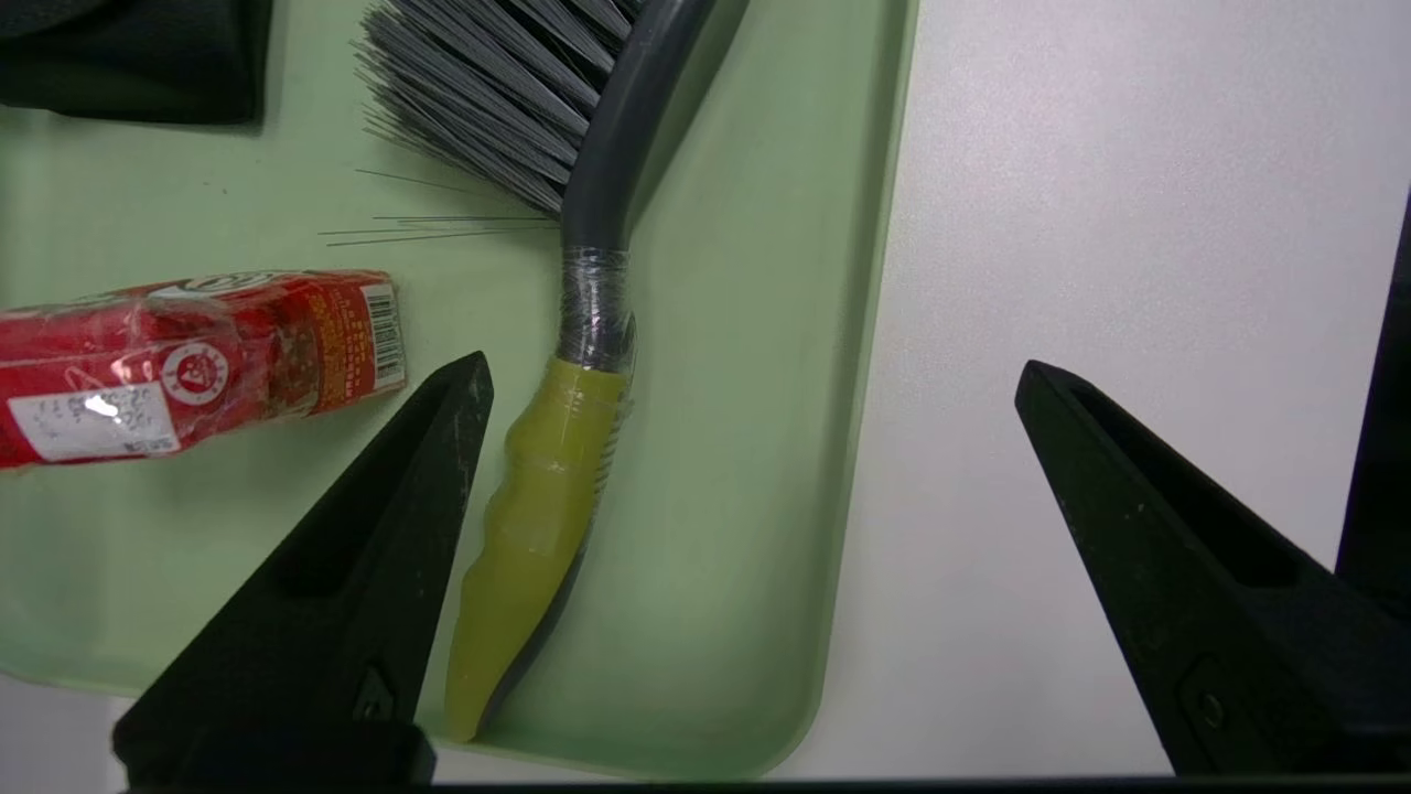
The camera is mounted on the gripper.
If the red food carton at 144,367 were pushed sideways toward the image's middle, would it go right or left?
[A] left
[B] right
B
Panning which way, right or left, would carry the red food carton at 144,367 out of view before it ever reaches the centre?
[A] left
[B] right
B
